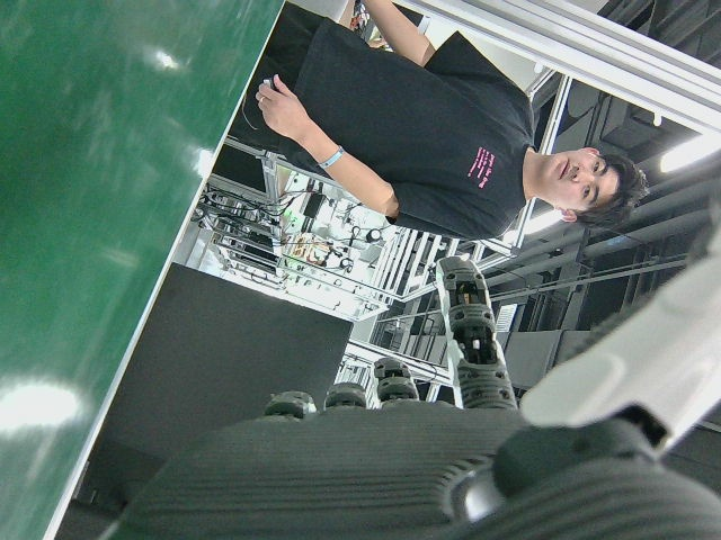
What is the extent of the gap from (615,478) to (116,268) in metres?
0.185

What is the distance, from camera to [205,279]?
598 millimetres

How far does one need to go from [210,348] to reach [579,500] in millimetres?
560

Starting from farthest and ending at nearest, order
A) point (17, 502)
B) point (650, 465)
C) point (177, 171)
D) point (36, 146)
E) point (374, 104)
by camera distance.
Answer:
point (374, 104) > point (177, 171) > point (17, 502) > point (36, 146) > point (650, 465)

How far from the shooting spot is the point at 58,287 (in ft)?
0.507

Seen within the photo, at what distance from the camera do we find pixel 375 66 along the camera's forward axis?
4.027 ft

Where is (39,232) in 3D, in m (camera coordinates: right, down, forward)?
(-0.082, -0.011, 0.132)

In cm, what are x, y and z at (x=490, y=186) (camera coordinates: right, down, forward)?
(31.9, -21.8, 129.7)

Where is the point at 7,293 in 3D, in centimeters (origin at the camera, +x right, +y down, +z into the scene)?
(-8.7, 0.5, 12.7)

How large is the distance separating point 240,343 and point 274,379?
55mm

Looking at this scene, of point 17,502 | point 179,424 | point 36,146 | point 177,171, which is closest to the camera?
point 36,146

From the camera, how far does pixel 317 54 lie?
3.985 ft

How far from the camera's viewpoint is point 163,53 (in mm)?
166

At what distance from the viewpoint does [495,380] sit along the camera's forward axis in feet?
0.575

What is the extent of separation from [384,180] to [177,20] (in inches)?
42.98

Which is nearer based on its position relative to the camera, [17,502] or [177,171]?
[17,502]

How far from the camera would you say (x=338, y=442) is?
0.084 meters

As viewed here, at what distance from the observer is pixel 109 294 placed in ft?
0.659

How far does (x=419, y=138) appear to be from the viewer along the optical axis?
48.58 inches

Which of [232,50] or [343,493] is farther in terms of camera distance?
[232,50]

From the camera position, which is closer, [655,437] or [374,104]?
[655,437]

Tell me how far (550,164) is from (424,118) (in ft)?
1.095

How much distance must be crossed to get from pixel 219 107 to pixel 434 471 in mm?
224
